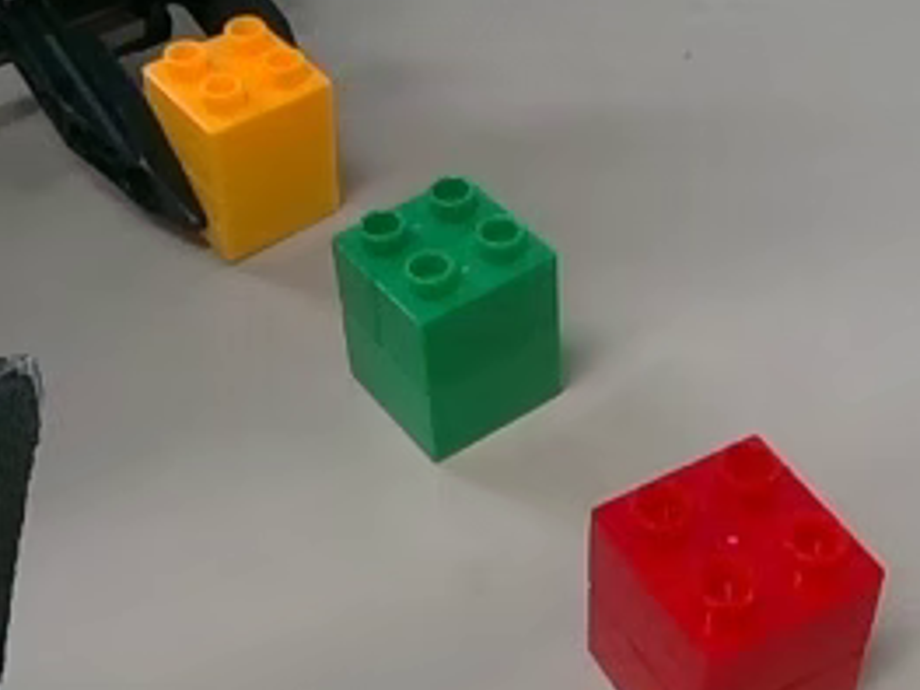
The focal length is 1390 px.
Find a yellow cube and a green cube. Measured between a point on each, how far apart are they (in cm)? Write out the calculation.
Yellow cube: at (243, 103), depth: about 29.1 cm
Green cube: at (446, 278), depth: about 24.1 cm
Difference in the image plane: about 5.4 cm
Depth difference = 29.1 - 24.1 = 5.0 cm
Straight-line distance = sqrt(difference in the image plane^2 + depth difference^2) = sqrt(5.4^2 + 5.0^2) = 7.4 cm
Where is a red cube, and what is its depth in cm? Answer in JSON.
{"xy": [732, 593], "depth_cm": 19.1}
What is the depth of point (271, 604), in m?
0.237
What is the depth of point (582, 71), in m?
0.354
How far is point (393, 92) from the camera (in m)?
0.355
